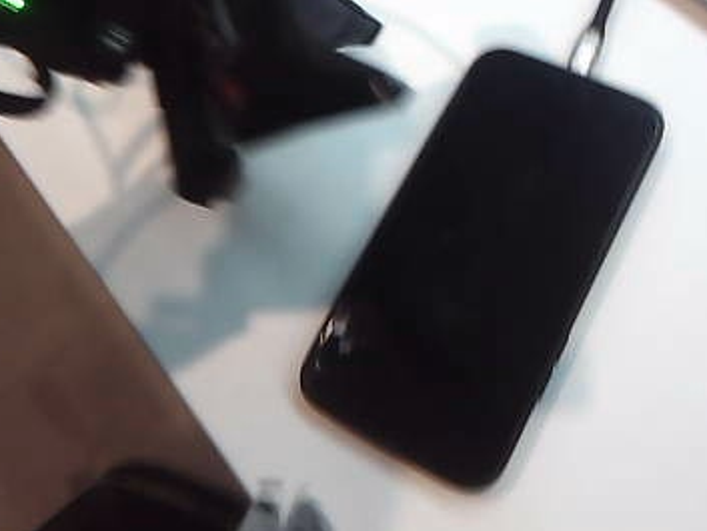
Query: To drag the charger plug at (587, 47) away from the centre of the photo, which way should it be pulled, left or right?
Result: right
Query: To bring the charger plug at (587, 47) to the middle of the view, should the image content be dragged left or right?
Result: left
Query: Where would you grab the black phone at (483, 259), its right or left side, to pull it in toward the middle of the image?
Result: left
